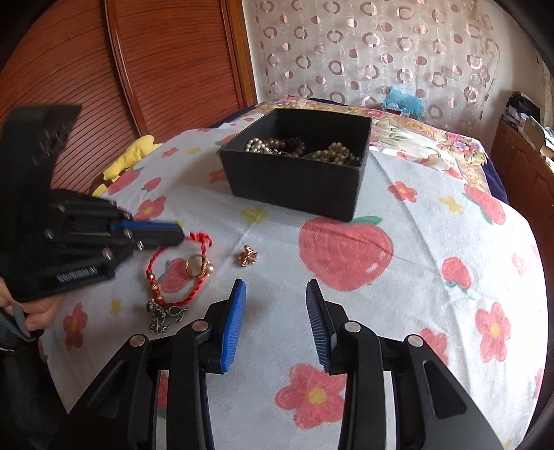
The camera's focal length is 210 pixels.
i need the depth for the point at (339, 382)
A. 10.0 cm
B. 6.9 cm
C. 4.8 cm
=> A. 10.0 cm
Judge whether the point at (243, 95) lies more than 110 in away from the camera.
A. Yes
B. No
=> B. No
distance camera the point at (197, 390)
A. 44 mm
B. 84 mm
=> A. 44 mm
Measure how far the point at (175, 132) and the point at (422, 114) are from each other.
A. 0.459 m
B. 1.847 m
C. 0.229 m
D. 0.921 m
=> B. 1.847 m
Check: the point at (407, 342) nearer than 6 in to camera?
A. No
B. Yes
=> B. Yes
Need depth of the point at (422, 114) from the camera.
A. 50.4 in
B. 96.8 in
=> A. 50.4 in
